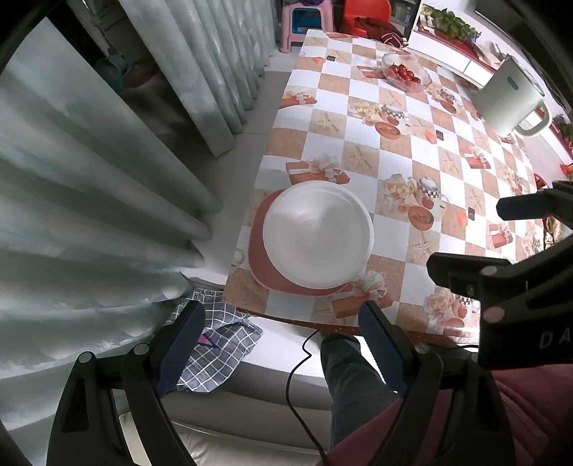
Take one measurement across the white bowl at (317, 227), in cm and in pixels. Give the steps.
Real size ≈ 12.6 cm
Edge pixels: (318, 180), (318, 289)
Size in pixels = 289 - 180 = 109 px
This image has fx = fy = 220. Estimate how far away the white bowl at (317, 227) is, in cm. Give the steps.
Depth = focal length · real size / size in pixels = 220 · 12.6 / 109 = 25.4 cm
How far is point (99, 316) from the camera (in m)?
0.400
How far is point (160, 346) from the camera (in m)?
0.069
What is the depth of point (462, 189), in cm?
31.2
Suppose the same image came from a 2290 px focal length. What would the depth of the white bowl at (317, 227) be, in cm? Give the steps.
Depth = focal length · real size / size in pixels = 2290 · 12.6 / 109 = 264.7 cm
